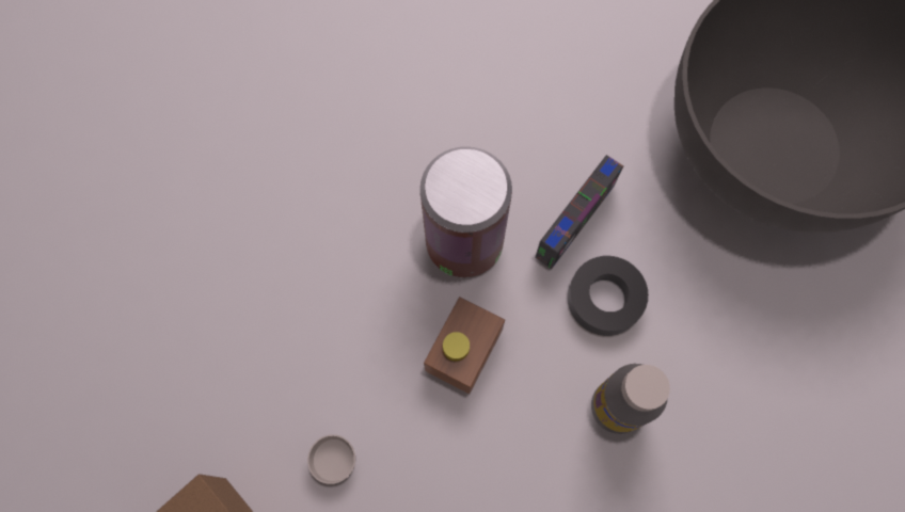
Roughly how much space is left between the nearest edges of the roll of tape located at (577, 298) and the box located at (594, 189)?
0.019 m
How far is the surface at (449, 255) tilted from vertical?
0°
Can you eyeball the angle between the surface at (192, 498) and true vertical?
90°
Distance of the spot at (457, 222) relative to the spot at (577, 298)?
0.145 m
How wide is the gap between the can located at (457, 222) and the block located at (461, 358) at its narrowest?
0.025 m
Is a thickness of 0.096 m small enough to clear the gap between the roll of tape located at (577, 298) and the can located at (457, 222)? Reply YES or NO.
NO
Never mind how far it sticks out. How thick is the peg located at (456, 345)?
0.020 m
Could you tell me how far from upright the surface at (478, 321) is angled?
90°
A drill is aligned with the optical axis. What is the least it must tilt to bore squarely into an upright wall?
72°
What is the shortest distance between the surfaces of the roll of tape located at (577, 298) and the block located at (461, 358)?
0.058 m
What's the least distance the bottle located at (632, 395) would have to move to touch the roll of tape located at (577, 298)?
0.036 m
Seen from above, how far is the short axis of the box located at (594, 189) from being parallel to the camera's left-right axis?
38°
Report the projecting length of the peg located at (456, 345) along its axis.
0.012 m
